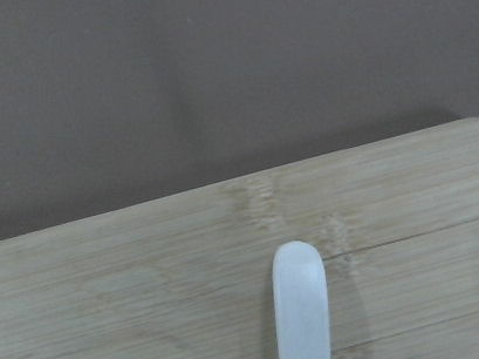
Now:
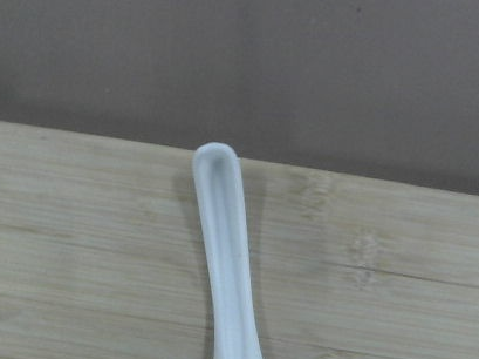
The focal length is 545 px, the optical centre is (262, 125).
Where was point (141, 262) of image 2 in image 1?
[114, 348]
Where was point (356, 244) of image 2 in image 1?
[323, 234]
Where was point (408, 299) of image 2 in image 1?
[397, 266]
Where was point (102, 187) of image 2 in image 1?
[42, 290]
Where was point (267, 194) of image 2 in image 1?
[213, 223]
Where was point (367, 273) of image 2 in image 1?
[346, 258]
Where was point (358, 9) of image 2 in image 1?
out of view
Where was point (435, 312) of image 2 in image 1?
[429, 267]
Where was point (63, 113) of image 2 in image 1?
out of view
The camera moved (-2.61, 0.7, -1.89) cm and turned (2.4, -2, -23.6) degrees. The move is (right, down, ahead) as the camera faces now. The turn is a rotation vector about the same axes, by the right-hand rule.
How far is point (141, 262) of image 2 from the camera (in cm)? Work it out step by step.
In image 1: (114, 348)
Lens distortion: small
With the camera's turn undone = (114, 348) rotated by (-2.4, 2, 23.6) degrees = (50, 297)
Parallax in x = 50 − 141 = -91 px
Pixels from centre = 50 − 262 = -212 px
Depth = (focal length × move right − pixels from centre × move ahead) ÷ parallax = (545 × (-2.61) − (-212) × (-1.89)) ÷ (-91) = (-1422.45 − 400.68) ÷ (-91) = -1823.13 ÷ (-91) = 20.0 cm
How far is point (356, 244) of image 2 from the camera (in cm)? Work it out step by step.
In image 1: (323, 234)
Lens distortion: small
With the camera's turn undone = (323, 234) rotated by (-2.4, 2, 23.6) degrees = (288, 277)
Parallax in x = 288 − 356 = -68 px
Pixels from centre = 288 − 262 = 26 px
Depth = (focal length × move right − pixels from centre × move ahead) ÷ parallax = (545 × (-2.61) − 26 × (-1.89)) ÷ (-68) = (-1422.45 − (-49.14)) ÷ (-68) = -1373.31 ÷ (-68) = 20.2 cm
